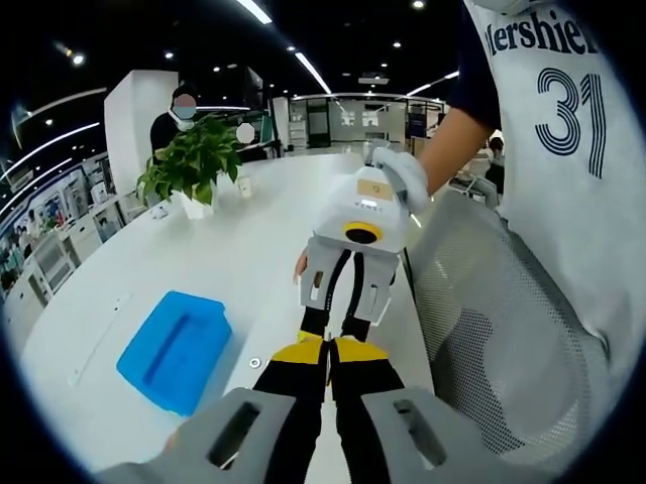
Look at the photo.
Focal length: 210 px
deeper of point column 433, row 174 and point column 307, row 210 ... point column 307, row 210
proximity winner point column 203, row 258 vs point column 260, row 80 ... point column 203, row 258
lens-to-point column 265, row 250 distance (centimetres) ... 45
depth reading for point column 173, row 241 (centimetres) ... 52
point column 173, row 241 to point column 265, row 250 dist (centimetres) ... 34
point column 179, row 242 distance from lens (centimetres) ... 51
measured distance point column 260, row 80 to point column 433, row 174 (centimetres) ... 202
